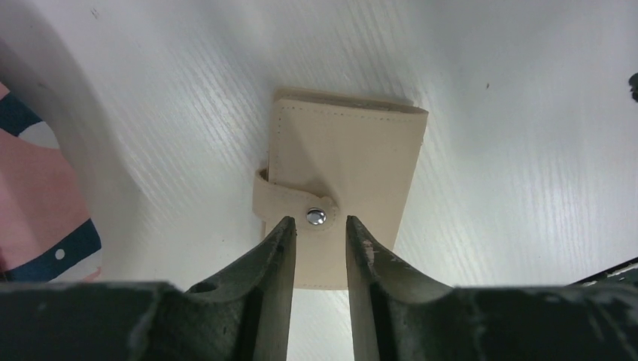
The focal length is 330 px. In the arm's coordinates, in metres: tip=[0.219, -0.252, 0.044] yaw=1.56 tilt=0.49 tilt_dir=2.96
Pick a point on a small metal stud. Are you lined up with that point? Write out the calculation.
Small metal stud: at (315, 216)
Spot straight below the gripper: (317, 209)
Offset right in the image ≈ -0.001 m
Offset up in the image ≈ -0.003 m
Image right, in the arm's axes = (cos(yaw), sin(yaw)) = (cos(1.56), sin(1.56)) = (0.011, 1.000)
Image up, in the arm's axes = (-sin(yaw), cos(yaw)) = (-1.000, 0.011)
Move = offset right × image right + offset up × image up = -0.001 × (0.011, 1.000) + (-0.003) × (-1.000, 0.011) = (0.003, -0.001) m
Goal = tip + move = (0.219, -0.252) + (0.003, -0.001) = (0.222, -0.253) m
Distance to move = √(0.003² + (-0.001)²) = 0.003 m
Lined up (within 0.02 m)? 0.003 < 0.02, so yes
